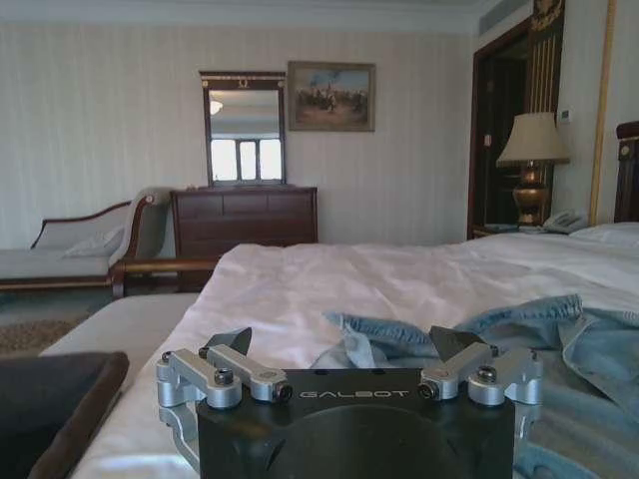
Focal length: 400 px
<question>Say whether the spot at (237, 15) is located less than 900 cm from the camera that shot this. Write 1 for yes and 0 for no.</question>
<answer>1</answer>
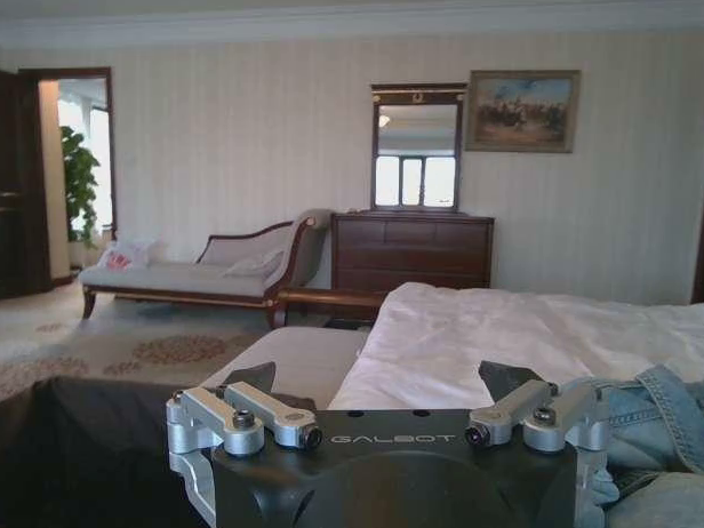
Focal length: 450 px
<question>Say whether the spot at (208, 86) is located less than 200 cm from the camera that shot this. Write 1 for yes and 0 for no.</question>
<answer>0</answer>
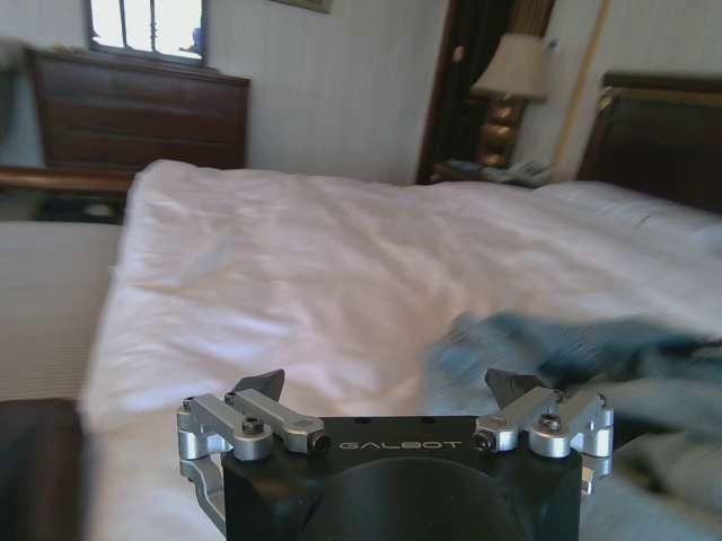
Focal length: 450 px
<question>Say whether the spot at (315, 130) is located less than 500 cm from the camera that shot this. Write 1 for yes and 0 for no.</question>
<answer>1</answer>
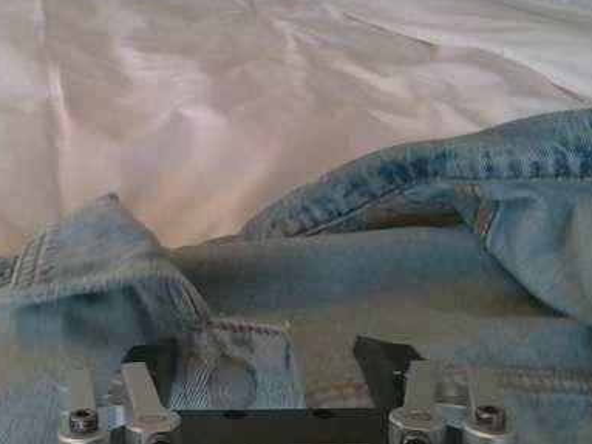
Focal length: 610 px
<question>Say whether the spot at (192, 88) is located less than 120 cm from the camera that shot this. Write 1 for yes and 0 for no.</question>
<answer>1</answer>
